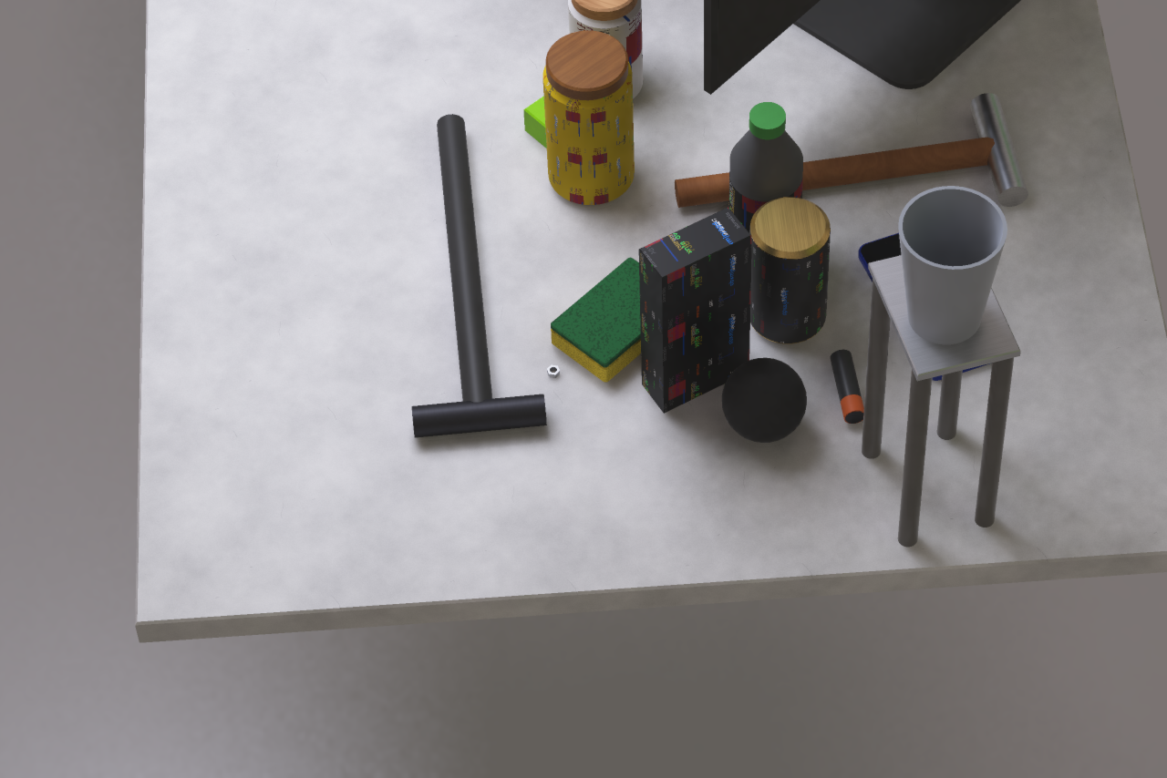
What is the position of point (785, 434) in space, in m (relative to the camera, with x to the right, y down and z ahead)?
(0.165, 0.037, 2.776)

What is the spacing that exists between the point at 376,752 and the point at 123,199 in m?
0.860

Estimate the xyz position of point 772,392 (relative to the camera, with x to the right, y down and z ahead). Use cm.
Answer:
(15.4, 0.3, 275.4)

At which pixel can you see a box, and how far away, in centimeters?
(695, 308), 273.8 centimeters

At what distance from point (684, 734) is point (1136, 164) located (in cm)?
98.0

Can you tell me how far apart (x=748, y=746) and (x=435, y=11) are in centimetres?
96.9

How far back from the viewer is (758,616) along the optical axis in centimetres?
376.2

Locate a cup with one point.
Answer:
(949, 261)

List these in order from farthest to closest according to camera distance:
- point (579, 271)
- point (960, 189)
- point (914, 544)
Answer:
point (579, 271)
point (914, 544)
point (960, 189)

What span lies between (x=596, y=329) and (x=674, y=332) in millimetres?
118

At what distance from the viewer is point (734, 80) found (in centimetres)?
304.8

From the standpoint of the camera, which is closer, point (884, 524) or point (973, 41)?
point (884, 524)

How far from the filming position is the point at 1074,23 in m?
3.079

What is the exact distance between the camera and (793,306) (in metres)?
2.821

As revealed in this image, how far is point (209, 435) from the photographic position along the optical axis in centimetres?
282.6

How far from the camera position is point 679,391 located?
2814 mm

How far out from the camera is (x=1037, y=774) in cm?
363.1

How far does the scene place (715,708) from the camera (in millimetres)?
3692
